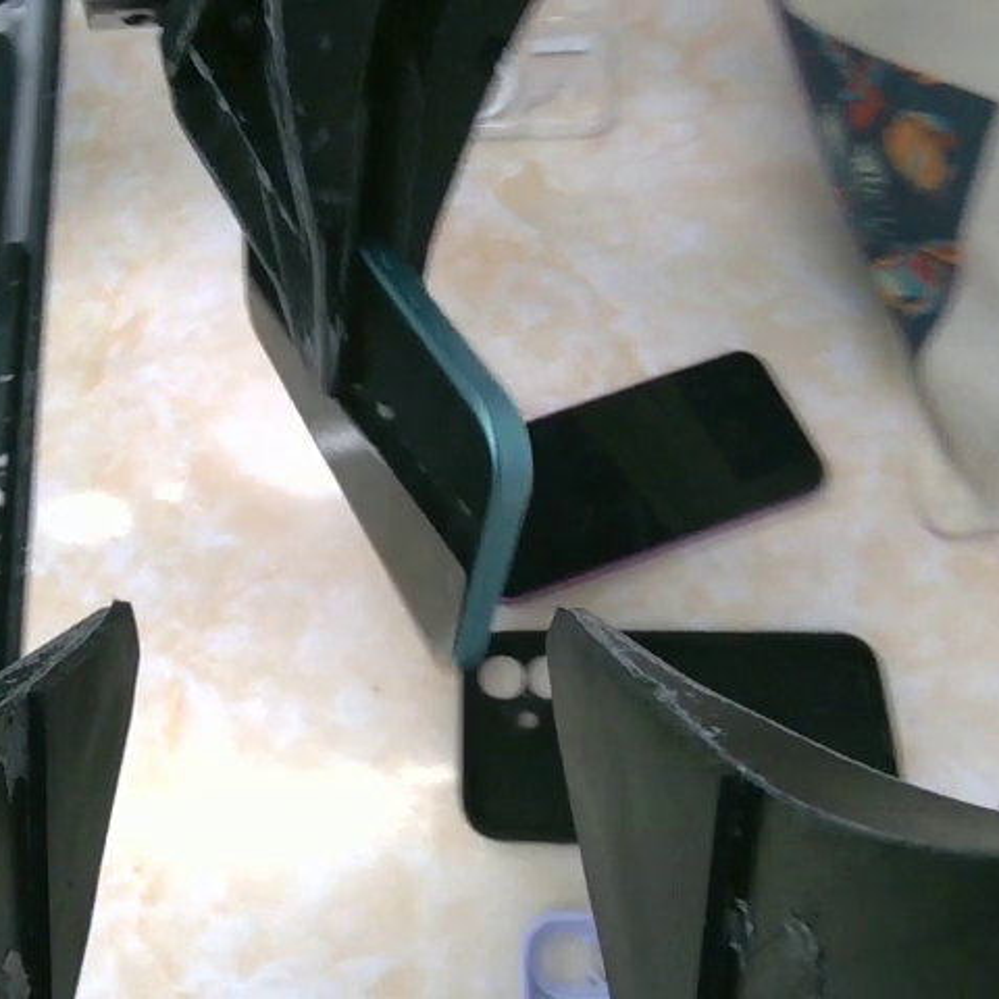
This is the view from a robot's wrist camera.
Operator: State the distance between the gripper fingertips and the black phone at column 683, row 452.
Robot: 10.1 inches.
